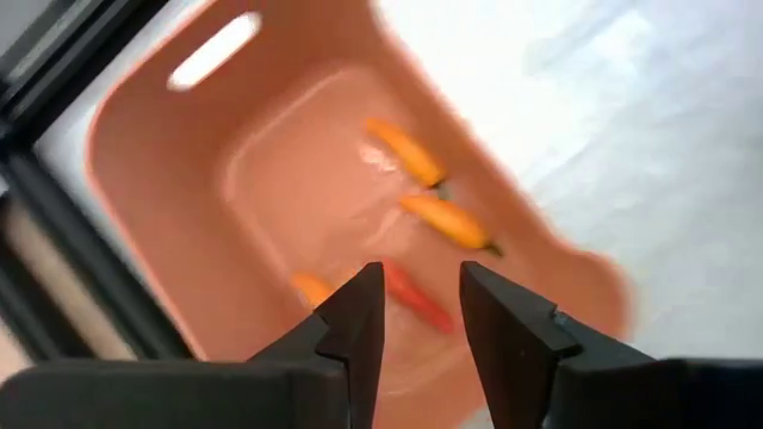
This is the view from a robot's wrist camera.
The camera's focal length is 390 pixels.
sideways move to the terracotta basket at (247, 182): left by 9.3 centimetres
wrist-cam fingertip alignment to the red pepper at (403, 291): left by 0.0 centimetres, down by 5.4 centimetres
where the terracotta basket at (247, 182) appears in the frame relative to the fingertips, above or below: above
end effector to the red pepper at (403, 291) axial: 8.8 centimetres
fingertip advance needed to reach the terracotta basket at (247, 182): 12.9 centimetres
